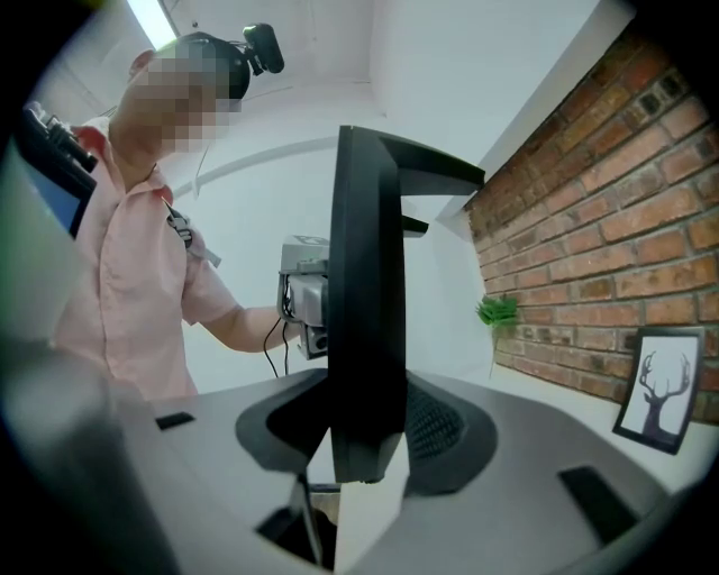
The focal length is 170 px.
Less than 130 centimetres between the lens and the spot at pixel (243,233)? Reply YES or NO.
YES

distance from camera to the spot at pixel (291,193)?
Around 82.0 centimetres

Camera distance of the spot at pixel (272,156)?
Around 88.4 centimetres

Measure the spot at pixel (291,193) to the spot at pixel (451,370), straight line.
Around 115.8 centimetres

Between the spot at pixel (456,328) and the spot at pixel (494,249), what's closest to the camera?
The spot at pixel (494,249)

